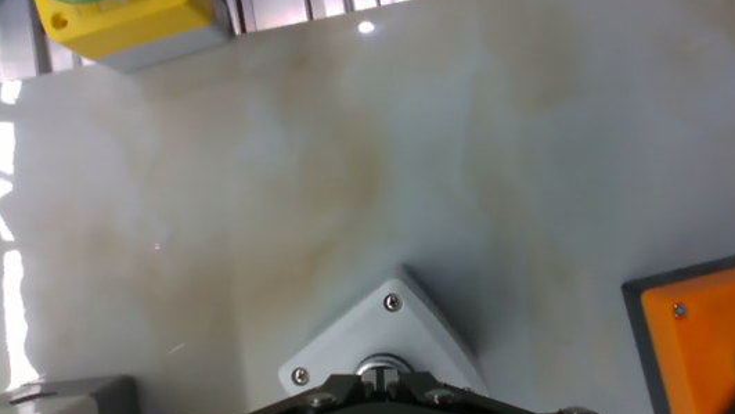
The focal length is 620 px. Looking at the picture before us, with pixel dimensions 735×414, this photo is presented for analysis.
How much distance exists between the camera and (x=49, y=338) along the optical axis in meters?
0.36

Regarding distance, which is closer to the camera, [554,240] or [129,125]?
[554,240]

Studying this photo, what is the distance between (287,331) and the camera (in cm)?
35.0

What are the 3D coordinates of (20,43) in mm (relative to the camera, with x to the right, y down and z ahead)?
(-199, -94, 368)

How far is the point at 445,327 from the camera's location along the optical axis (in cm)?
27.7

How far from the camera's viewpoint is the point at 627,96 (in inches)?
13.24

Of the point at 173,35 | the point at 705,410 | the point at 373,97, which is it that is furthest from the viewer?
the point at 373,97

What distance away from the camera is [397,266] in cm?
34.5

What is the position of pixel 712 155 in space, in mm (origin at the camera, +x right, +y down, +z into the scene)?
(186, -28, 332)

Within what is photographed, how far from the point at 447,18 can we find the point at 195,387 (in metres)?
0.25

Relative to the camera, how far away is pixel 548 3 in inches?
13.42

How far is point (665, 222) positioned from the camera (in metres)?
0.33

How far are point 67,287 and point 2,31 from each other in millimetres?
152

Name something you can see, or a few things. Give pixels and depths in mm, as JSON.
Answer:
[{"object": "grey box", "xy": [379, 349], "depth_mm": 273}]

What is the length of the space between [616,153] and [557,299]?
86 mm

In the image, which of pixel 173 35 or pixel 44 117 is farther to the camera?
pixel 44 117

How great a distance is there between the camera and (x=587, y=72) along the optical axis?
338 mm

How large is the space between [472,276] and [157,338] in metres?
0.18
